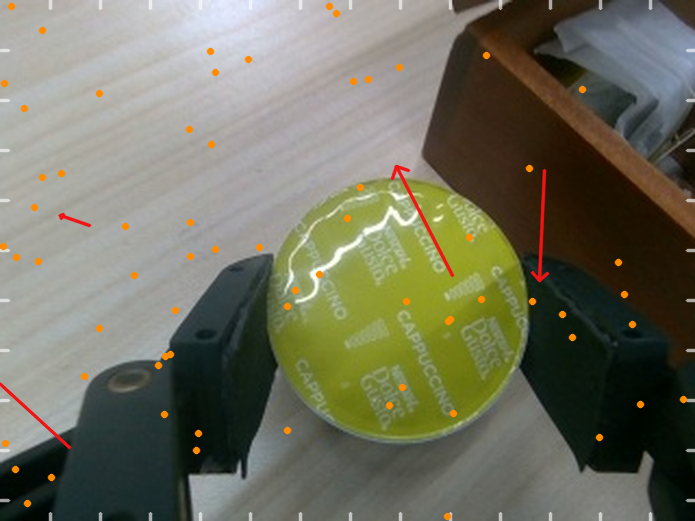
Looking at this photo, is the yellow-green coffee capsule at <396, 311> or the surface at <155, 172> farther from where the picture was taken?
the surface at <155, 172>
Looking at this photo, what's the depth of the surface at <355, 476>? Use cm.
approximately 12.0 cm
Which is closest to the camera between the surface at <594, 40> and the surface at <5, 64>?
the surface at <594, 40>
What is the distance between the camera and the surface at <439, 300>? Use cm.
approximately 8.3 cm
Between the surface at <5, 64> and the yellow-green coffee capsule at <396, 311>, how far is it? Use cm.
approximately 16.8 cm
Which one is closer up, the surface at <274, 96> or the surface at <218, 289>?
the surface at <218, 289>
